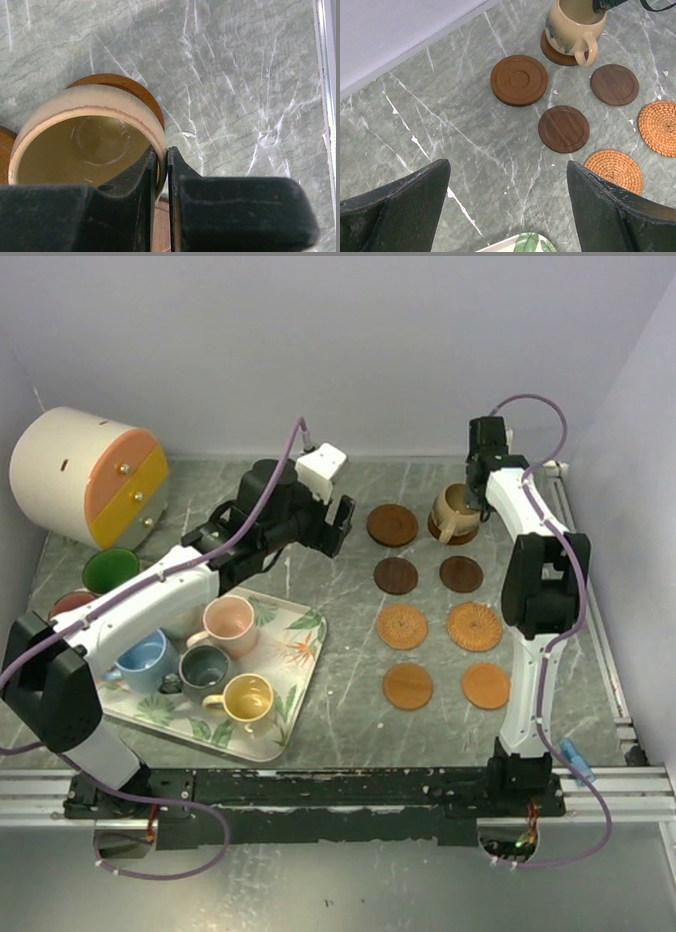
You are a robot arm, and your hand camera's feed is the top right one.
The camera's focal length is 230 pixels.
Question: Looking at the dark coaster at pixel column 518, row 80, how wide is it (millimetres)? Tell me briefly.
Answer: Measured across, the dark coaster at pixel column 518, row 80 comes to 109mm.

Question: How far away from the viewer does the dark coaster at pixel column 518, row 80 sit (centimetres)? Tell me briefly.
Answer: The camera is separated from the dark coaster at pixel column 518, row 80 by 44.5cm.

